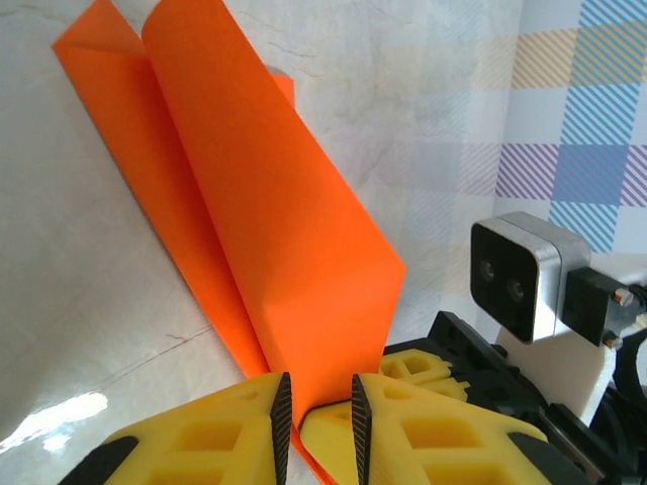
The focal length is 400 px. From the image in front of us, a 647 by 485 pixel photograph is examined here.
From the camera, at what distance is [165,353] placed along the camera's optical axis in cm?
11.1

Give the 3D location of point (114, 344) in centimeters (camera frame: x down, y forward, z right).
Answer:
(2.5, 9.8, -5.0)

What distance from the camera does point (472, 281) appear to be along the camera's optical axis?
7.25 inches

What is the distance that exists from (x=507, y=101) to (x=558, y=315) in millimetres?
521

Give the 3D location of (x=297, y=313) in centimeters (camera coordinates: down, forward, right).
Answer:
(2.2, 12.3, -0.6)

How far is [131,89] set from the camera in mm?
89

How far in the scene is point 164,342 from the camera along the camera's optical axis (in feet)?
0.364

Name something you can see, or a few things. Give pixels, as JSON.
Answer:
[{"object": "sheet", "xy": [284, 232]}]

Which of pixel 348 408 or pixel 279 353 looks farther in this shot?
pixel 348 408

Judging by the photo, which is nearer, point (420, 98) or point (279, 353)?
point (279, 353)

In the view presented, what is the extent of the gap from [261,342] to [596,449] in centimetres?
12.4

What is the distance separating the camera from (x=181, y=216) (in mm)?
106

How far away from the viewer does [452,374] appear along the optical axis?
0.559ft

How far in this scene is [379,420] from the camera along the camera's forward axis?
0.068 metres

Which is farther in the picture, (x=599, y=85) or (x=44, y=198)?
(x=599, y=85)

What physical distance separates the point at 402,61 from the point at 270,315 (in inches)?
7.01

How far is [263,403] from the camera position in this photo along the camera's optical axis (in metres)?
0.074
